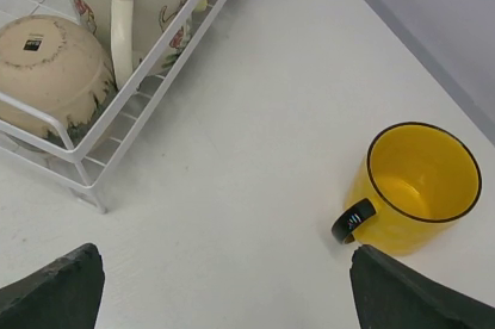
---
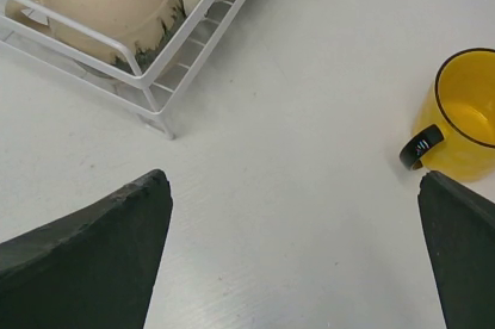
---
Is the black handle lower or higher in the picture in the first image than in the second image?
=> lower
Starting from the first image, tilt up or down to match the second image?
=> down
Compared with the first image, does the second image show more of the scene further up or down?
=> down
